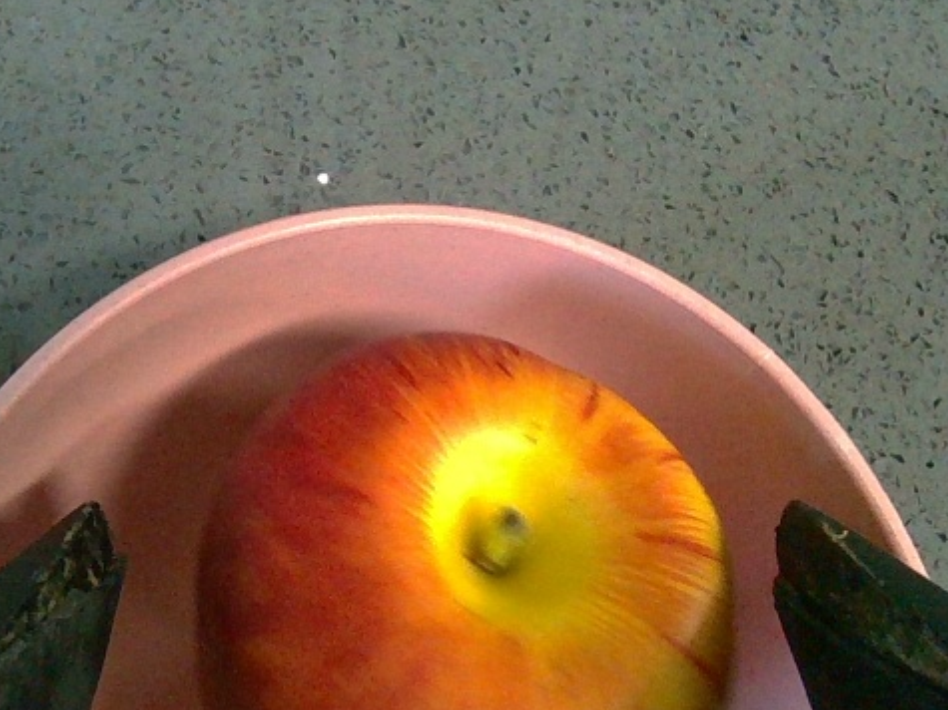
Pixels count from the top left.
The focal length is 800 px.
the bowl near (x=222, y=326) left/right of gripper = left
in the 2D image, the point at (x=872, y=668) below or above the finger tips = below
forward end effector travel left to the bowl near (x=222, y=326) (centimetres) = 2.7
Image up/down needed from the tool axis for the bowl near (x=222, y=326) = up
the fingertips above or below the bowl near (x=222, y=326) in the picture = below
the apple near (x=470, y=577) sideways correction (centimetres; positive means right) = 0.3
